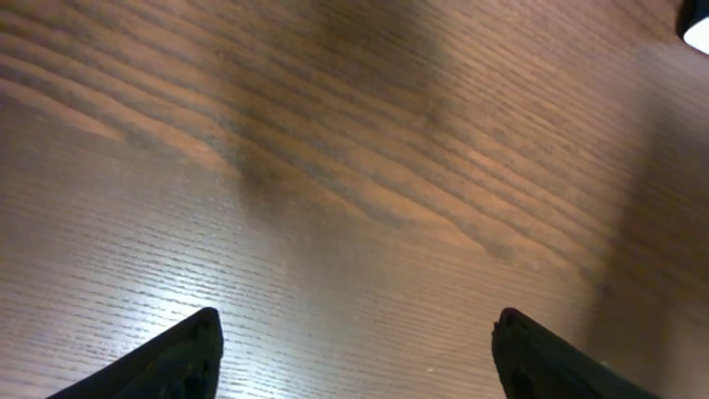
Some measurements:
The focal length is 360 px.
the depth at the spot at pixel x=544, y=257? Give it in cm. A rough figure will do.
Its depth is about 25 cm.
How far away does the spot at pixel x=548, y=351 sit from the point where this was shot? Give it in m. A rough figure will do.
Its depth is about 0.07 m.
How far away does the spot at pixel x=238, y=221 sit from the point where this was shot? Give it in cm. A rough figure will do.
Around 20 cm.
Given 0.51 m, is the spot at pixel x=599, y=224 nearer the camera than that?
Yes
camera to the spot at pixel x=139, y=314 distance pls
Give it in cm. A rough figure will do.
It's about 19 cm away.
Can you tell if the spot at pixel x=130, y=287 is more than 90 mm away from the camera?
Yes
